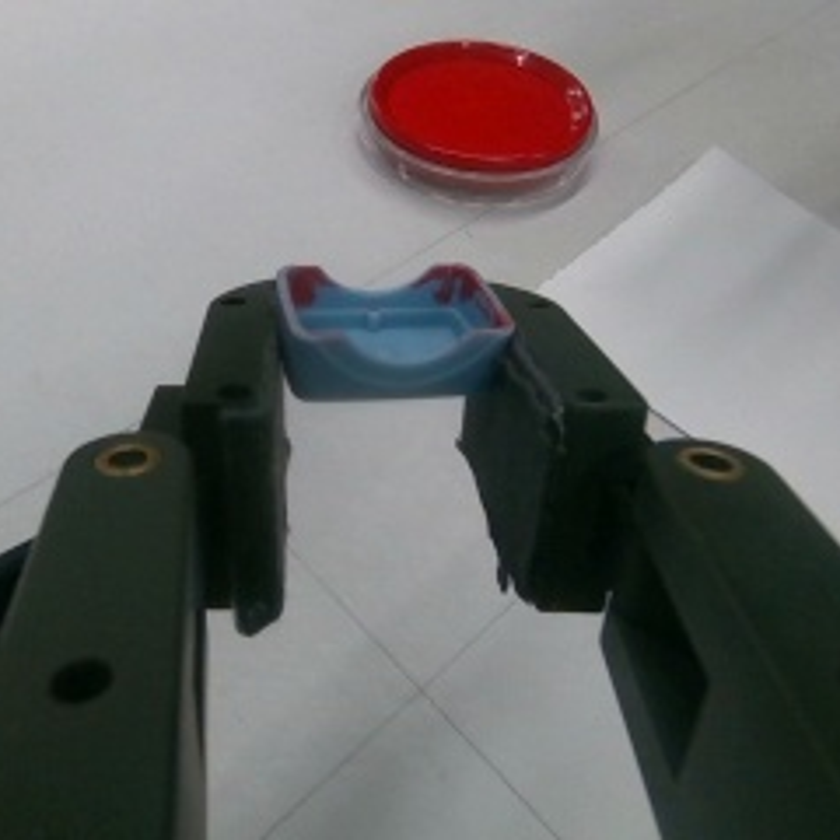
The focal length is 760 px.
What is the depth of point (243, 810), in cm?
13.7
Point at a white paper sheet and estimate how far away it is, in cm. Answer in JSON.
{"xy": [806, 358], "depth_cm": 20.8}
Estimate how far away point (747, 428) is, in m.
0.19
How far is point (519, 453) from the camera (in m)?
0.09
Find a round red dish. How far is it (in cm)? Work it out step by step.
Pixel: (477, 106)
Endpoints: (369, 108), (593, 108)
Apparent size = 593 - 369 = 224 px
Real size: about 7.6 cm
Depth = focal length * real size / apparent size = 760 * 7.6 / 224 = 25.8 cm
